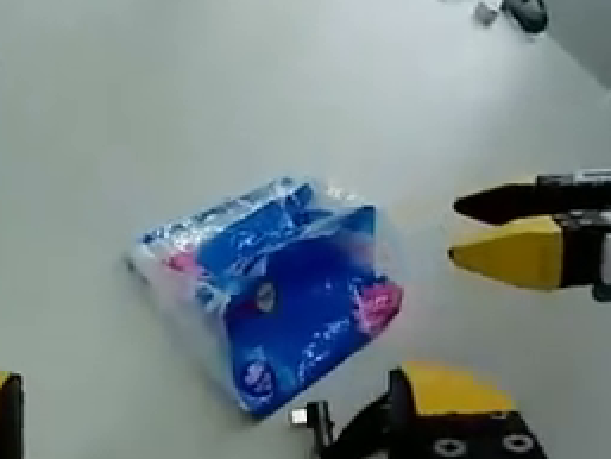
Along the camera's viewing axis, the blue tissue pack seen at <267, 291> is 24.8 cm out.
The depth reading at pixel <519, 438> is 8.7 cm.
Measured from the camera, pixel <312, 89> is 42.9 cm away.
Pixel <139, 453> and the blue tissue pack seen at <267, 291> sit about 10.1 cm from each other.
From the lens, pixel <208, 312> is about 20.4 cm away.
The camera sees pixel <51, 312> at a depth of 19.9 cm.
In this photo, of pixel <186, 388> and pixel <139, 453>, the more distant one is pixel <186, 388>.
